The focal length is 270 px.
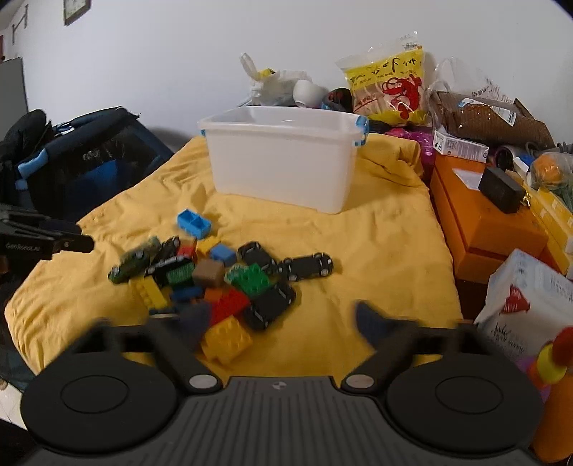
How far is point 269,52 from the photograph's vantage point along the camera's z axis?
75.1 centimetres

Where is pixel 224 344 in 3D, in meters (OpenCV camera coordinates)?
(-0.052, 0.090, 0.217)

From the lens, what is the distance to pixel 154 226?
40.2 centimetres

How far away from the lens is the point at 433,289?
28.6cm

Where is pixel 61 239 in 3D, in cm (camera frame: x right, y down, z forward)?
(-21.7, -0.2, 19.3)

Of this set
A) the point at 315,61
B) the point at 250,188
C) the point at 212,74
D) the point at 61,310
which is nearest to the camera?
the point at 61,310

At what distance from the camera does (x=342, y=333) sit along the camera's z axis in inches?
9.79

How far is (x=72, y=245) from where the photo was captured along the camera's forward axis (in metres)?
0.21

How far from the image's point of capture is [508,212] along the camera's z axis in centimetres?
26.7

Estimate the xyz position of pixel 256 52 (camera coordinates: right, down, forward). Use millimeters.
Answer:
(-97, -657, 764)

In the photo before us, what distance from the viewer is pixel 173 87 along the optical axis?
3.031 feet

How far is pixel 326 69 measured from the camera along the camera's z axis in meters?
0.73

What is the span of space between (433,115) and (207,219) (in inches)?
22.67

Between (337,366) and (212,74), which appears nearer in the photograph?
(337,366)

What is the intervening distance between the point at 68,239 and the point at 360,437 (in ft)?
0.94

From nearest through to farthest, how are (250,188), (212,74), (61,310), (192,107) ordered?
(61,310) → (250,188) → (212,74) → (192,107)

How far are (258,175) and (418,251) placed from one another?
0.28 meters

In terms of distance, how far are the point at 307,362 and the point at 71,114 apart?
1.84 m

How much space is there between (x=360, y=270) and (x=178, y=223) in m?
0.27

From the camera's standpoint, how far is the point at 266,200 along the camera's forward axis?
18.31 inches

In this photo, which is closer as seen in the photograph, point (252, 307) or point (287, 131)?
point (252, 307)

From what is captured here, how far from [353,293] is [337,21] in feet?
2.65

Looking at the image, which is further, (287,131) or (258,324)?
(287,131)
